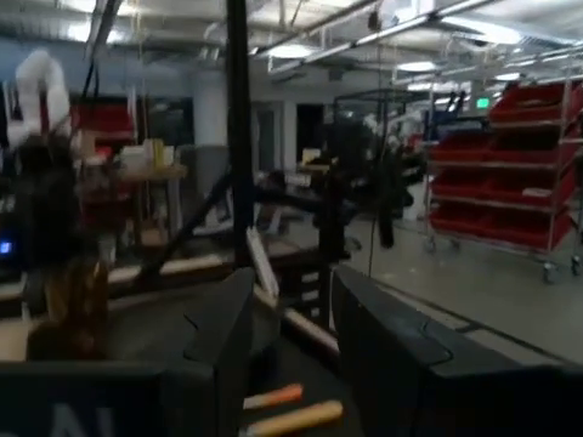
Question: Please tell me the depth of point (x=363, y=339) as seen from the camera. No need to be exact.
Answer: 85 mm.

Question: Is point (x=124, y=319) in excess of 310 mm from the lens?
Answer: Yep.

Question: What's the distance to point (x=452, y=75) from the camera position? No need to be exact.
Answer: 4618 mm.

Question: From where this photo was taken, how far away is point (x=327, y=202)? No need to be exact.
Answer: 934 mm.

